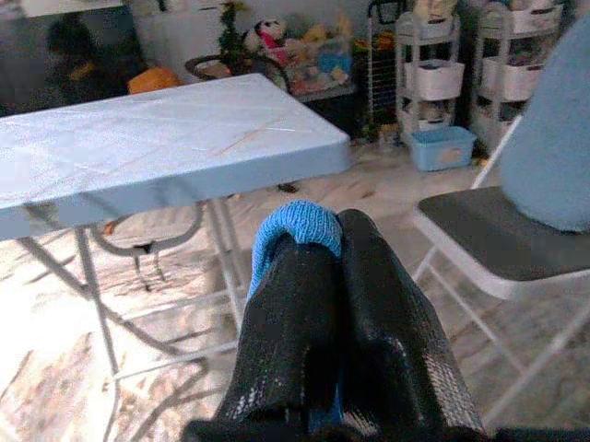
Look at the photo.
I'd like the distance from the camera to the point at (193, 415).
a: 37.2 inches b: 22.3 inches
a
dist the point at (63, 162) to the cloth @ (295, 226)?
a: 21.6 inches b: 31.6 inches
a
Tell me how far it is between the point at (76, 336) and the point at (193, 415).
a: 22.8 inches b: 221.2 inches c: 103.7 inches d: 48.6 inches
a
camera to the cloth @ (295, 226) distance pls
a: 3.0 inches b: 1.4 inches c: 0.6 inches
a
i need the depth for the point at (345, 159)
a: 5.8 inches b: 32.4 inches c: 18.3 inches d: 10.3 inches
c
